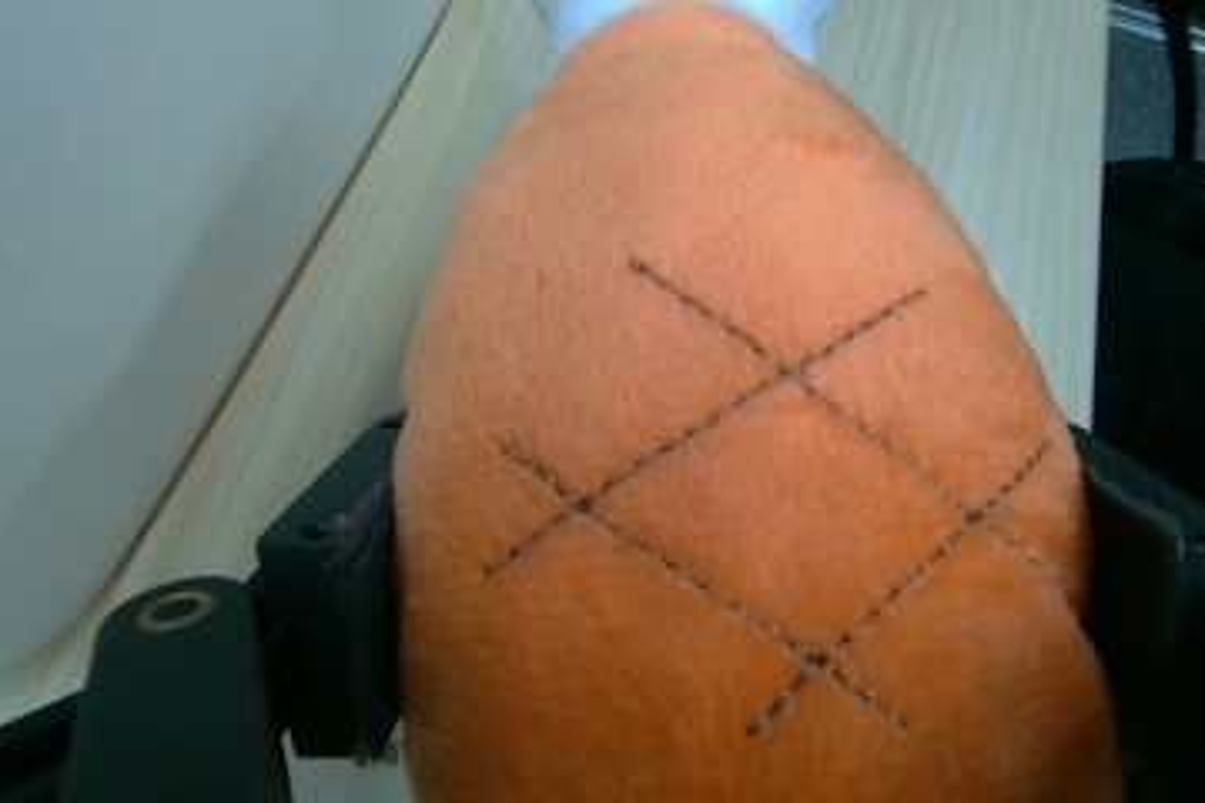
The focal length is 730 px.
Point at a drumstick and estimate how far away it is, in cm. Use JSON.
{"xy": [731, 453], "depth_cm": 6.3}
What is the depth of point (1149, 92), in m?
1.150
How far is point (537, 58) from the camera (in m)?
0.222
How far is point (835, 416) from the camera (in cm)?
6.4
